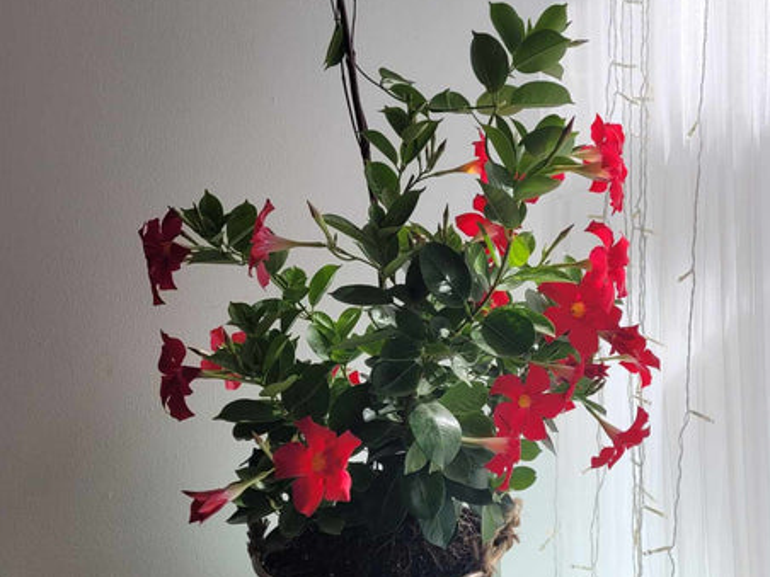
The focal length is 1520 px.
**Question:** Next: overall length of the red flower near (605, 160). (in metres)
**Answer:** 0.085 metres

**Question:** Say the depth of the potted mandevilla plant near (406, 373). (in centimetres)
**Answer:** 131.6 centimetres

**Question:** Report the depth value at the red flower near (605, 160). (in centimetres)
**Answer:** 135.1 centimetres

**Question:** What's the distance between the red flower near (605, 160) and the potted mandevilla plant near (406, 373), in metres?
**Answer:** 0.261 metres

